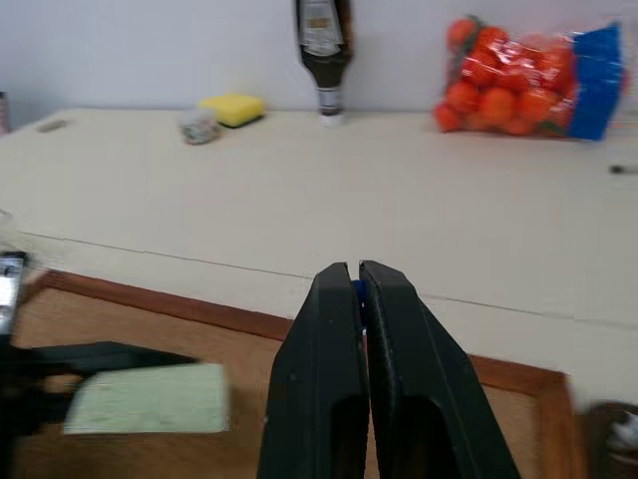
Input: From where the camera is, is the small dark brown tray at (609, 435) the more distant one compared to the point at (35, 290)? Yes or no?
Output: no
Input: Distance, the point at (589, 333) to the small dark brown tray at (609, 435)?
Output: approximately 7.9 cm
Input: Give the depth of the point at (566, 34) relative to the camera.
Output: approximately 48.4 cm
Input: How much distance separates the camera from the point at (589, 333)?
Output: approximately 24.6 cm
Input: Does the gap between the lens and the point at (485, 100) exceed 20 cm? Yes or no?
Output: yes
